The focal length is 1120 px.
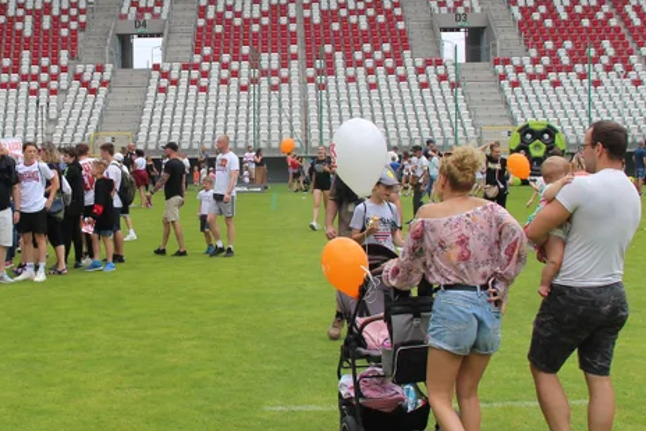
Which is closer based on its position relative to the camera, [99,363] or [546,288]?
[546,288]

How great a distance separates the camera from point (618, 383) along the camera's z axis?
7.35m

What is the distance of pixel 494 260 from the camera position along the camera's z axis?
200 inches

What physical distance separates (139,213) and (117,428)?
21110mm

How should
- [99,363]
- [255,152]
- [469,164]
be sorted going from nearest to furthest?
1. [469,164]
2. [99,363]
3. [255,152]

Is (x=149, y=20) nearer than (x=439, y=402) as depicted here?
No

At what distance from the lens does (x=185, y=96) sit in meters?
40.6

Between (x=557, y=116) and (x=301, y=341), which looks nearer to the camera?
(x=301, y=341)

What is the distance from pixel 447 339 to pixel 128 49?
41904 millimetres

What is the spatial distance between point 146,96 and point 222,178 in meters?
26.2

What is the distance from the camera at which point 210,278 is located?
42.2 feet

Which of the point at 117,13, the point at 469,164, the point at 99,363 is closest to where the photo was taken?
the point at 469,164

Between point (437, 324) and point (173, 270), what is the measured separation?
29.7ft

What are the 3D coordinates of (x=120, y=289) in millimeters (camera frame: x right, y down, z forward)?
(-2169, 801, 11859)

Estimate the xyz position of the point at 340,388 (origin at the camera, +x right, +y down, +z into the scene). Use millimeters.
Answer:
(81, 872, 5709)

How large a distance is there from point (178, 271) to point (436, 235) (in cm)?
888

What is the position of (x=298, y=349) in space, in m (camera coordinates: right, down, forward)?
(-0.19, 1.01, 8.47)

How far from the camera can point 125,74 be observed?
140 feet

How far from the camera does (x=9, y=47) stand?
1676 inches

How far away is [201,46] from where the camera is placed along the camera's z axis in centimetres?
4330

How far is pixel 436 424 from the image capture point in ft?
19.6

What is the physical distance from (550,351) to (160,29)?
40.5 m

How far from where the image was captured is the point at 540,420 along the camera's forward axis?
254 inches
